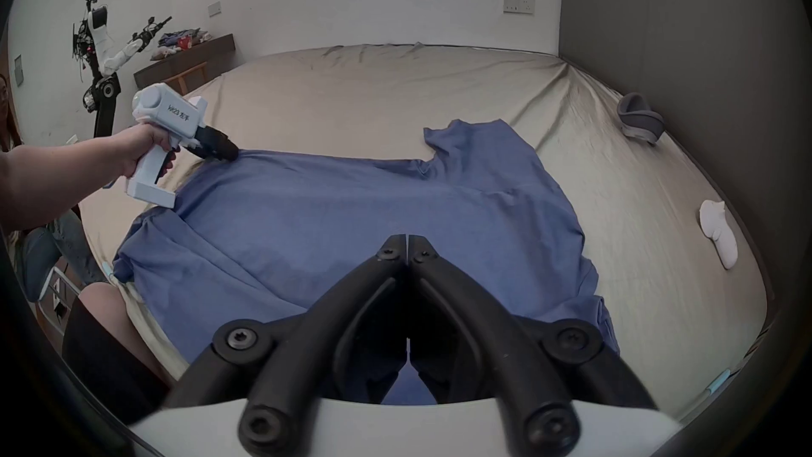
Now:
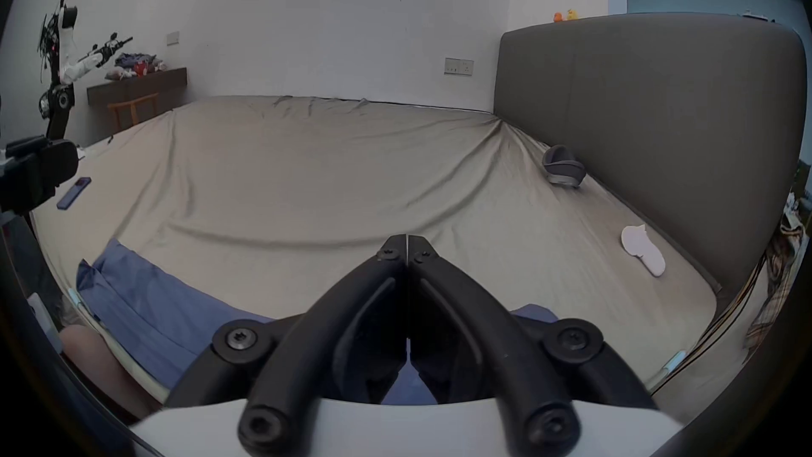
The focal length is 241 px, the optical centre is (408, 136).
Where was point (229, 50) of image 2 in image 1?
[273, 9]
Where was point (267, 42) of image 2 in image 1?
out of view
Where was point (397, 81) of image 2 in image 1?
[452, 22]
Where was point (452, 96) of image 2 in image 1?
[513, 37]
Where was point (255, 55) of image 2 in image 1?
[300, 10]
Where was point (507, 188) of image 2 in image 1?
[579, 138]
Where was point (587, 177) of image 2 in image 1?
[664, 134]
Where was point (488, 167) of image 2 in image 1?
[557, 113]
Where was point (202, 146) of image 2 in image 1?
[247, 104]
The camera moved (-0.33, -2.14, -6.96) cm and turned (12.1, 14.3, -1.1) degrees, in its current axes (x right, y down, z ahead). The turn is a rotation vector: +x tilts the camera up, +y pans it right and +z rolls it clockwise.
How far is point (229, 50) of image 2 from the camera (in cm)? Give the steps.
Same point in image 1: (273, 9)
Lens distortion: too large to triangulate
Depth by eye ≈ 128.8 cm
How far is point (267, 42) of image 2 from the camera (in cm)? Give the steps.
Same point in image 1: out of view, so can't triangulate
Depth by eye ≈ 129.7 cm
